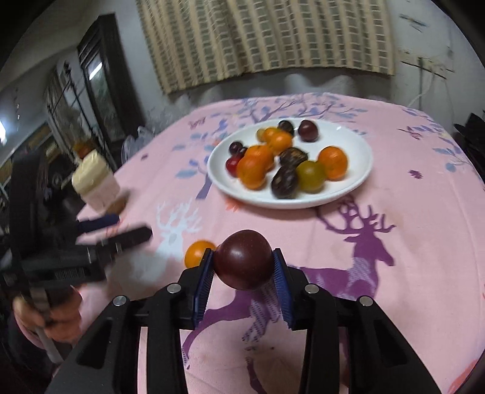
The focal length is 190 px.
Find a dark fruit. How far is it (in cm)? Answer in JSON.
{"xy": [243, 259], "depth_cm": 10.5}
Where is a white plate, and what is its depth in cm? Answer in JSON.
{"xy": [336, 134], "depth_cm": 29.1}
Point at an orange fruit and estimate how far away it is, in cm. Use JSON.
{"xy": [332, 158], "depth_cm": 20.6}
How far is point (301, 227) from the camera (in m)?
0.20
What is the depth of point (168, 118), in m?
1.02
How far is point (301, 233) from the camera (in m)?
0.19
